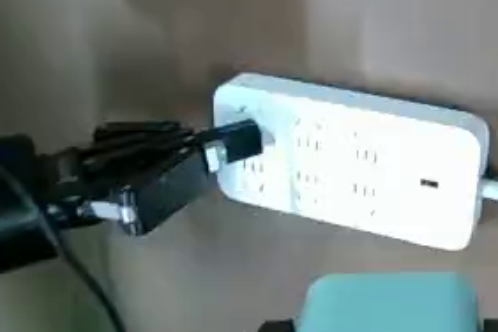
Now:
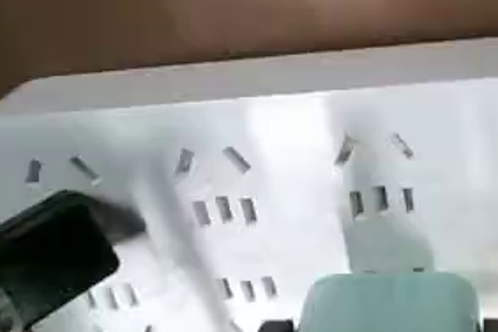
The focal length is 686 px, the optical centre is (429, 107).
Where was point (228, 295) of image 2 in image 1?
[298, 179]
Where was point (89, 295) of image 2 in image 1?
[244, 162]
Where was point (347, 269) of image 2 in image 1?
[346, 180]
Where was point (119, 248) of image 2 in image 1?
[264, 146]
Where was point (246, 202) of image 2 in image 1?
[316, 142]
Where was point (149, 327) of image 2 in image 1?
[262, 185]
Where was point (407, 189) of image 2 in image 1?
[375, 153]
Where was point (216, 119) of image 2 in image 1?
[313, 108]
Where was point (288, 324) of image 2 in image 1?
on the gripper
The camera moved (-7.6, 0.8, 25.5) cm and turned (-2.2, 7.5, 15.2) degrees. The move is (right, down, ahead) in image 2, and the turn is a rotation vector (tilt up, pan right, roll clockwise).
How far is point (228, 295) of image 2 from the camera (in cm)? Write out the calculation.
In image 1: (298, 179)
Lens distortion: small
With the camera's turn undone = (298, 179) rotated by (2.2, -7.5, -15.2) degrees = (225, 199)
Parallax in y = 199 − 295 = -96 px
Pixels from centre = 199 − 107 = 92 px
Depth = (focal length × move down − pixels from centre × move ahead) / parallax = (686 × 0.8 − 92 × 25.5) / (-96) = (548.8 − 2346) / (-96) = -1797.2 / (-96) = 18.7 cm
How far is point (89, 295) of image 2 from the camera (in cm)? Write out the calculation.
In image 1: (244, 162)
Lens distortion: small
With the camera's turn undone = (244, 162) rotated by (2.2, -7.5, -15.2) degrees = (164, 198)
Parallax in y = 198 − 295 = -97 px
Pixels from centre = 198 − 107 = 91 px
Depth = (focal length × move down − pixels from centre × move ahead) / parallax = (686 × 0.8 − 91 × 25.5) / (-97) = (548.8 − 2320.5) / (-97) = -1771.7 / (-97) = 18.3 cm
